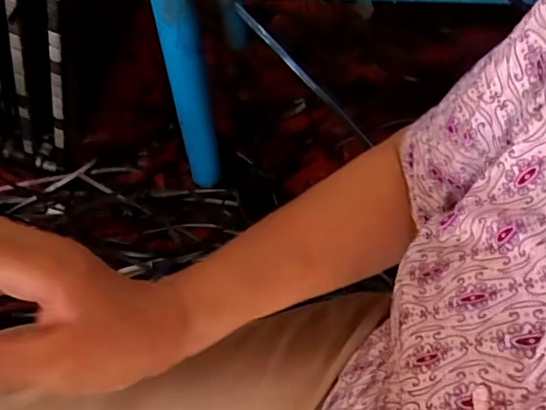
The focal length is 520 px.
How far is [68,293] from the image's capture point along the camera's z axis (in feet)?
0.746

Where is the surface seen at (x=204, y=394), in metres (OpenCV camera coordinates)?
(-0.046, 0.127, 0.345)

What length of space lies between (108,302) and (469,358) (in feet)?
0.521

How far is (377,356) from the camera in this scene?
1.121ft

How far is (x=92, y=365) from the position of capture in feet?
0.773

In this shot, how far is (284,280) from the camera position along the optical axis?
31.5 centimetres

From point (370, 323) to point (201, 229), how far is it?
1.873ft

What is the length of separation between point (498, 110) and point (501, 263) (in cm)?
8.2

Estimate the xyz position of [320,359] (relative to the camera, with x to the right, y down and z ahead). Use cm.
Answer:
(3.3, 11.1, 37.2)

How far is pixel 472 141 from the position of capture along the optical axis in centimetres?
28.1

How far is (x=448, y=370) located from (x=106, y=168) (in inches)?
37.15

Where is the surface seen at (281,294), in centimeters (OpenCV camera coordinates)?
(0.5, 5.5, 31.7)

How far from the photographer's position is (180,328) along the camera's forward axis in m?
0.270

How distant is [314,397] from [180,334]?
131 mm

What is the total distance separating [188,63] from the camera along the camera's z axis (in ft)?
2.563

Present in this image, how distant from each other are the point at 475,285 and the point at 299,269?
0.383ft

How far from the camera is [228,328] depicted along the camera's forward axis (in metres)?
0.296

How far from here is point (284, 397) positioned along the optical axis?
0.354 metres
